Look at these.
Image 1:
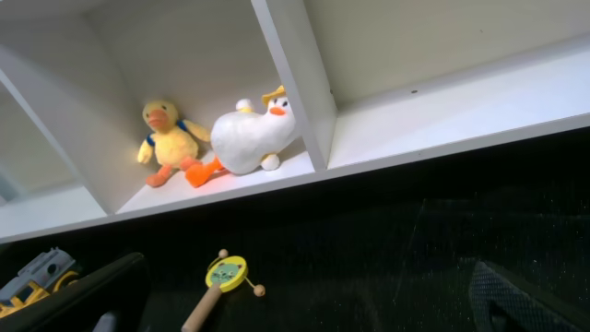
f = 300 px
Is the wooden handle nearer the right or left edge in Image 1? left
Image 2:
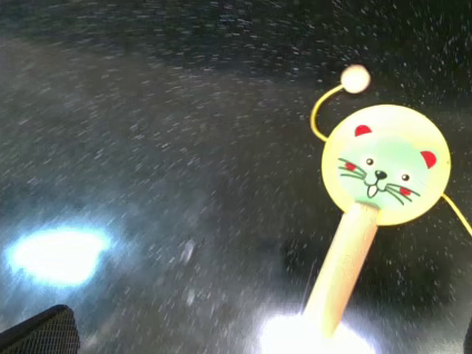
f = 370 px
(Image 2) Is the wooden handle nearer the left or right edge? right
